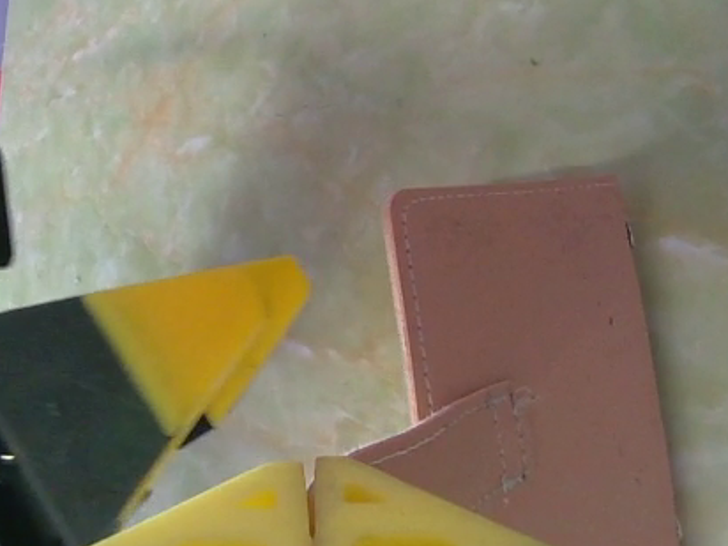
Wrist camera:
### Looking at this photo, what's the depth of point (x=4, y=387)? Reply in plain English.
Looking through the camera, point (x=4, y=387) is about 144 millimetres away.

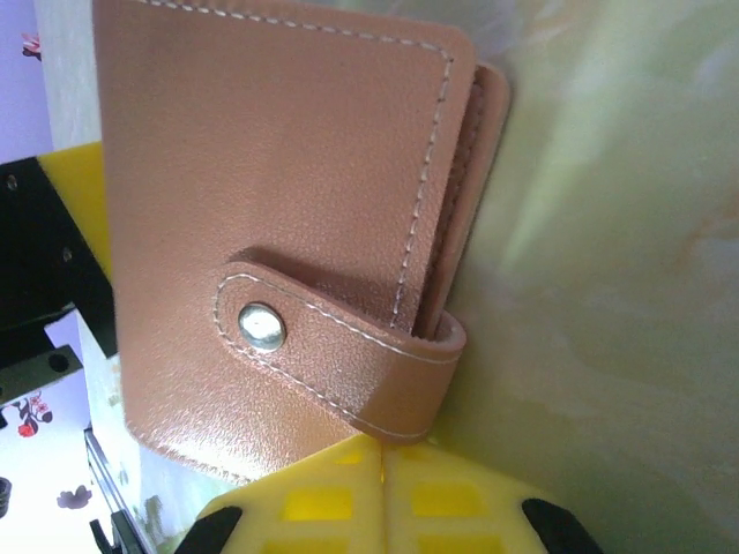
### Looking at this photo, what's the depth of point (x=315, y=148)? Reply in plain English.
Looking through the camera, point (x=315, y=148) is about 73 millimetres away.

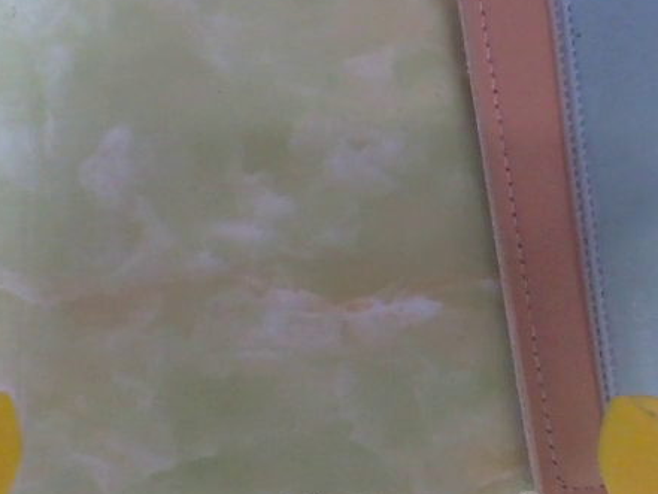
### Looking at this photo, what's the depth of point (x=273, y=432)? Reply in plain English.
Looking through the camera, point (x=273, y=432) is about 119 millimetres away.

